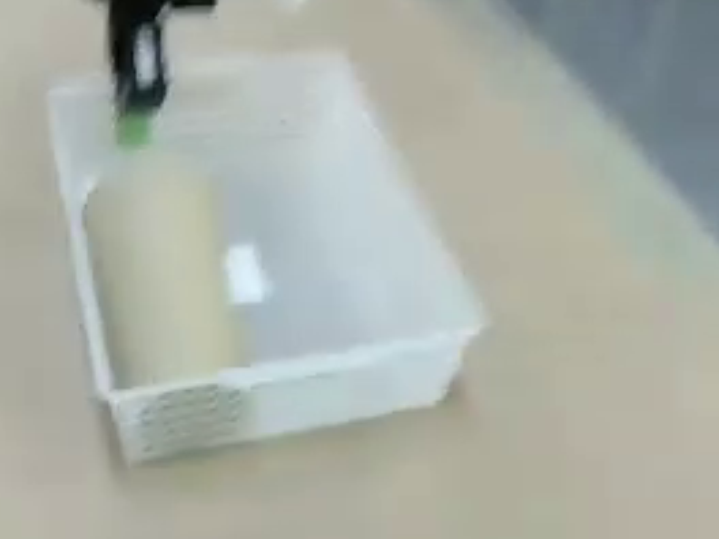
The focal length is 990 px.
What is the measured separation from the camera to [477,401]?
594 mm

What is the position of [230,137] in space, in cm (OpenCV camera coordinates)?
(-9.8, -10.2, 75.3)

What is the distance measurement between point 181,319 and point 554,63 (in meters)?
2.28

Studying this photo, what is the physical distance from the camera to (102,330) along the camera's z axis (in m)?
0.53

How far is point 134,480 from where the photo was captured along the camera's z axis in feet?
1.74

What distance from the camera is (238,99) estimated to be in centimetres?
71.7

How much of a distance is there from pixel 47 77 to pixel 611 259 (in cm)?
50.2

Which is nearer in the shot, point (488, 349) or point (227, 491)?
point (227, 491)

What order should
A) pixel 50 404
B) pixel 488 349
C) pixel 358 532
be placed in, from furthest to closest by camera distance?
pixel 488 349
pixel 50 404
pixel 358 532

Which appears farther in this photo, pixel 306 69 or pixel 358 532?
pixel 306 69

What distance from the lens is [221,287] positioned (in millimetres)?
559

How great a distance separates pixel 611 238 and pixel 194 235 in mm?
329

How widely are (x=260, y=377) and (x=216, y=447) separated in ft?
0.24

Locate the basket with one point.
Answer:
(374,325)

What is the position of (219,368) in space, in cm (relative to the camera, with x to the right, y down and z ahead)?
(-7.5, 5.3, 52.8)

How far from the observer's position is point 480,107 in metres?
0.85

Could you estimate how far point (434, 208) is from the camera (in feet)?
2.40

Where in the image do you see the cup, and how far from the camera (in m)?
(156, 273), 0.539 m

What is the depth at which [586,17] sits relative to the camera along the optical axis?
2873 millimetres
